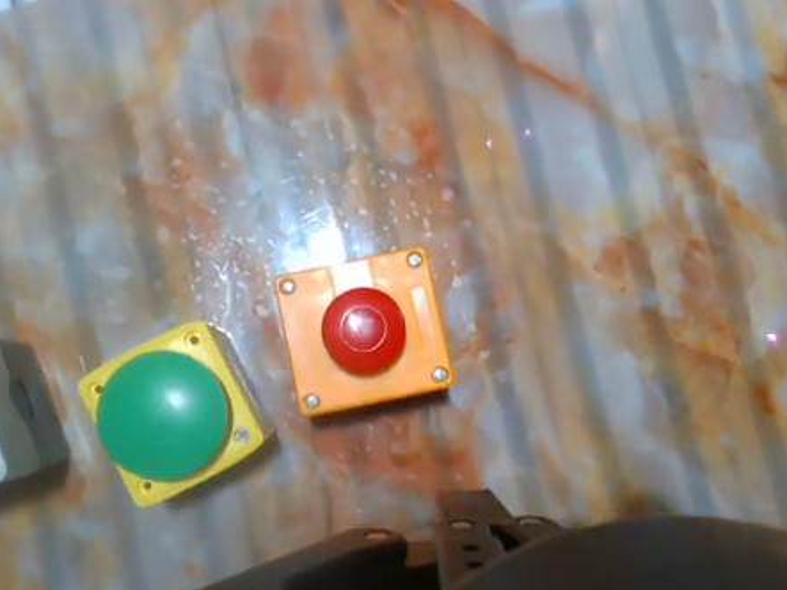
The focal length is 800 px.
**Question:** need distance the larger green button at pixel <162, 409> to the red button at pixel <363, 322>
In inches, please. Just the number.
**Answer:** 4.0

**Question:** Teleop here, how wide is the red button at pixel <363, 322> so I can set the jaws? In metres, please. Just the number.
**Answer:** 0.039

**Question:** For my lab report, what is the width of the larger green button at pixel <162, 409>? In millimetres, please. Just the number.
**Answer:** 59

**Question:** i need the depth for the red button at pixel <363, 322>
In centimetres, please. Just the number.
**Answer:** 37.7

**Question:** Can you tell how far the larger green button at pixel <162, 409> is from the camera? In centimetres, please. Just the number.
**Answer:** 36.9

